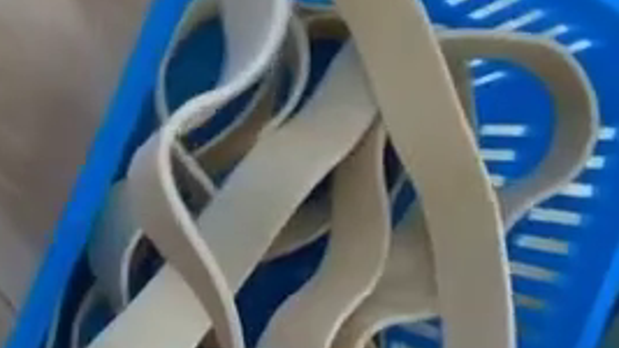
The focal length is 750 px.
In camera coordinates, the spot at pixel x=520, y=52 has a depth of 0.173m.
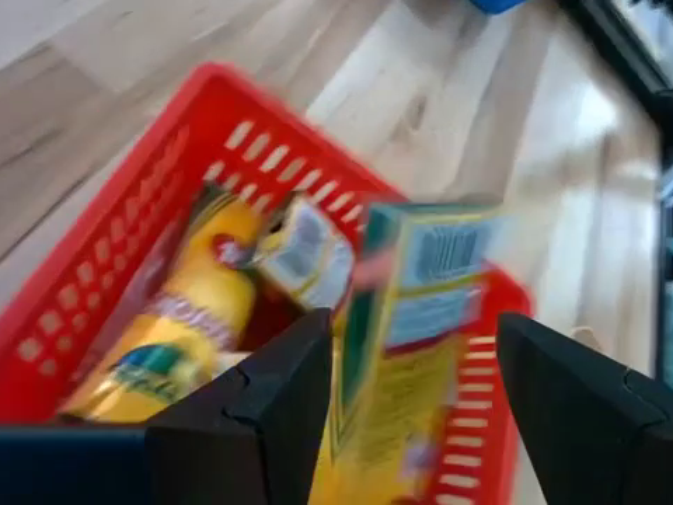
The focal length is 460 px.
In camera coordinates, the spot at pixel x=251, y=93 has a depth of 0.145m.
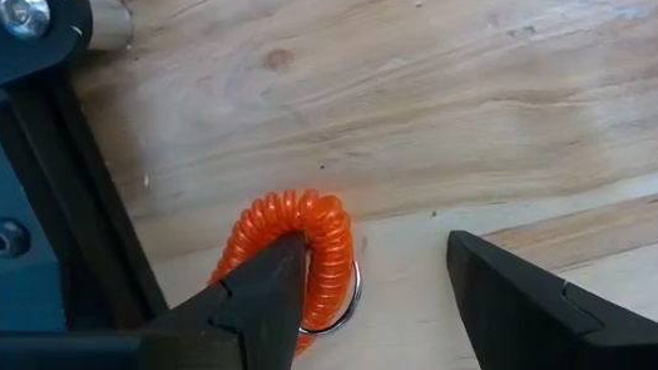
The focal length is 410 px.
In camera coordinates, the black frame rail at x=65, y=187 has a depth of 0.094m.
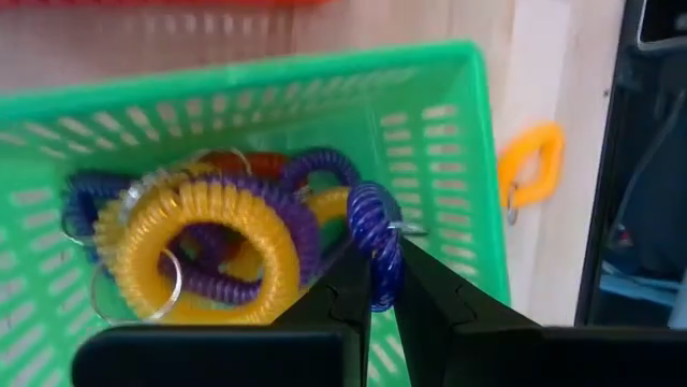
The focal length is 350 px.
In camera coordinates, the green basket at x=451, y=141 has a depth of 0.128m.
